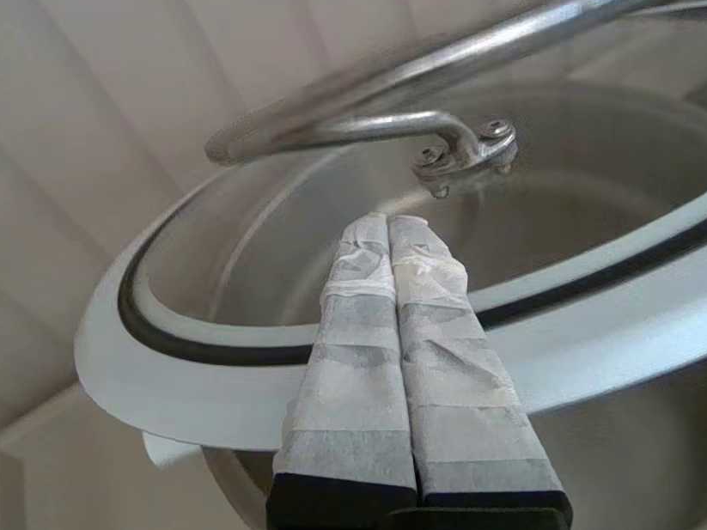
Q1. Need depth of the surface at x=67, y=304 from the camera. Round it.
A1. Judging by eye, the surface at x=67, y=304 is 45 centimetres from the camera.

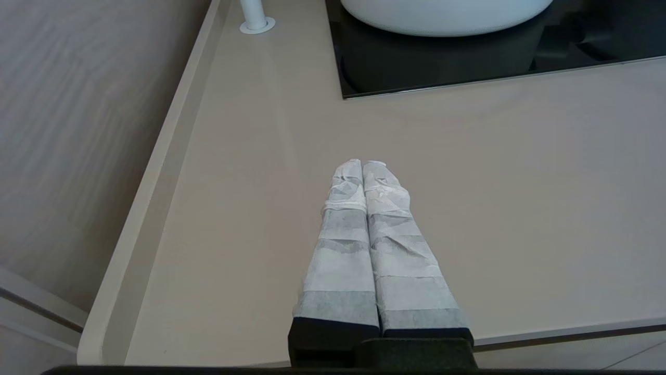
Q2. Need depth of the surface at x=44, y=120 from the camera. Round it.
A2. Judging by eye, the surface at x=44, y=120 is 27 centimetres from the camera.

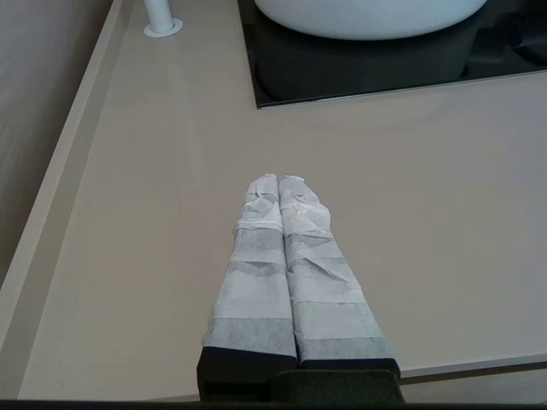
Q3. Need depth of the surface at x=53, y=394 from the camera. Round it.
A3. Judging by eye, the surface at x=53, y=394 is 23 centimetres from the camera.

